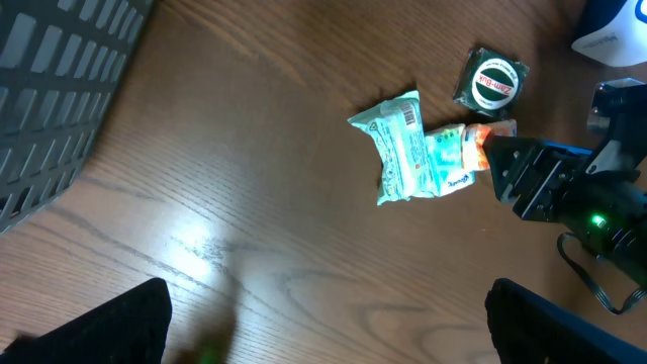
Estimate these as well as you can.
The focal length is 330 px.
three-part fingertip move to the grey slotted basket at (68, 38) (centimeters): left 15.8 / up 6.4 / forward 14.7
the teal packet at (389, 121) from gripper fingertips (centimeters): 27.7
